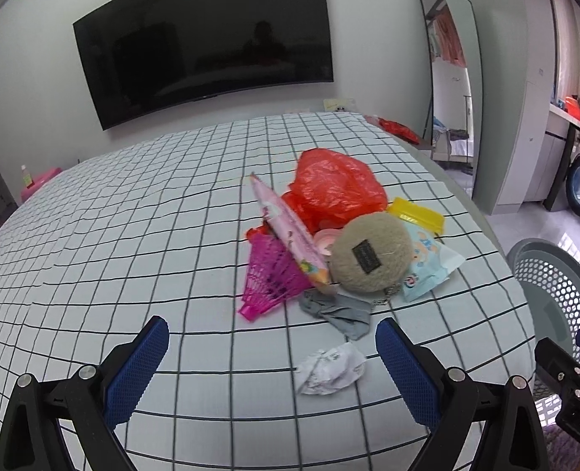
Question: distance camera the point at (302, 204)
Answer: It's 9.9 in away.

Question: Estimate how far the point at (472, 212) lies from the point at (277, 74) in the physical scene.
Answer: That's roughly 49.3 in.

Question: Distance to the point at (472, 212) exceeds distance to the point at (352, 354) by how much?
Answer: Around 5.5 in, I think.

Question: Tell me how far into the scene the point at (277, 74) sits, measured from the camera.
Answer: It's about 46.8 in away.

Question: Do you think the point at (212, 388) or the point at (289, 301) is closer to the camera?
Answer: The point at (212, 388) is closest.

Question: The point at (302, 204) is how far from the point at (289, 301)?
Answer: My estimate is 3.7 in.

